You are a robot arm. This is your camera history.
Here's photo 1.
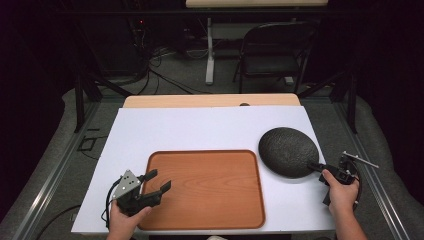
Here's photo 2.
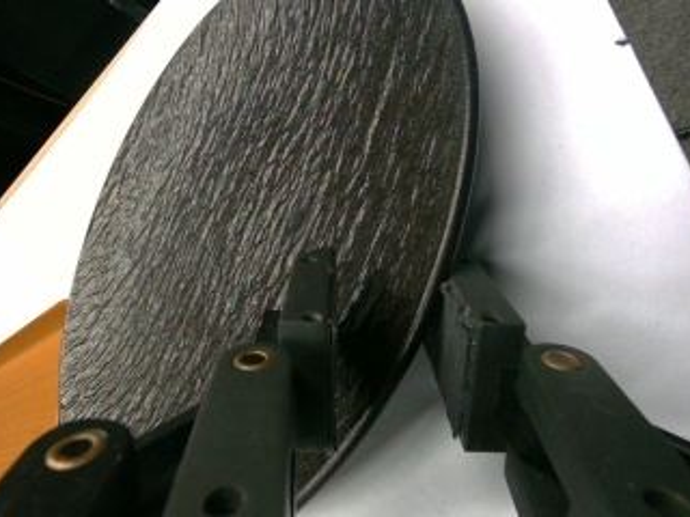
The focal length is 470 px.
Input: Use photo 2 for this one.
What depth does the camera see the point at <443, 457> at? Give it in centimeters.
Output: ~9.9 centimeters
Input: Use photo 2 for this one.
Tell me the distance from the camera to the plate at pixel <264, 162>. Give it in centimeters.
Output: ~15.8 centimeters
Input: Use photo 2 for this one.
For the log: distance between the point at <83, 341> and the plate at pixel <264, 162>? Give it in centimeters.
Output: ~12.0 centimeters
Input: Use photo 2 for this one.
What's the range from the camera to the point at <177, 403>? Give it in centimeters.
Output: ~14.2 centimeters
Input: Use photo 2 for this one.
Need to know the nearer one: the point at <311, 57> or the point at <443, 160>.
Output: The point at <443, 160>
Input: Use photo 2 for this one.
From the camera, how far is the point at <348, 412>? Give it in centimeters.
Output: ~8.8 centimeters
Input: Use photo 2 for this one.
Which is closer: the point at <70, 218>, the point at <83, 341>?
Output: The point at <83, 341>
